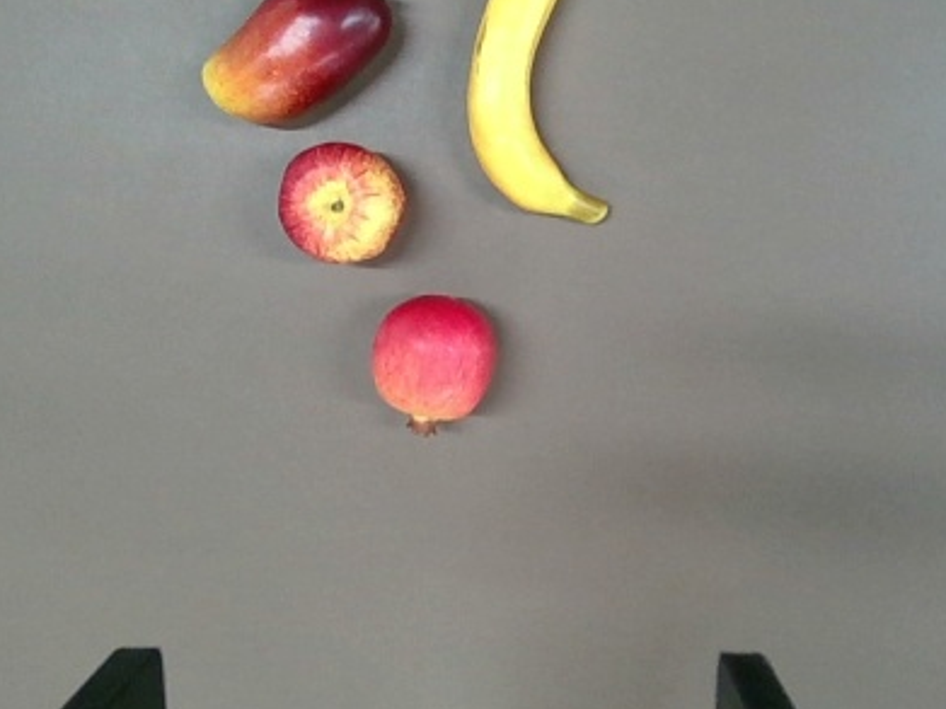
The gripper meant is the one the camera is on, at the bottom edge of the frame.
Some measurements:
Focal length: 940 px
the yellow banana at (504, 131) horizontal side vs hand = Right.
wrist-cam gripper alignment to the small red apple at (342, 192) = 8.2 cm to the left, then 11.8 cm up.
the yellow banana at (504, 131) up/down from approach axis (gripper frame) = 15.5 cm up.
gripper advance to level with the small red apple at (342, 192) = 39.8 cm.
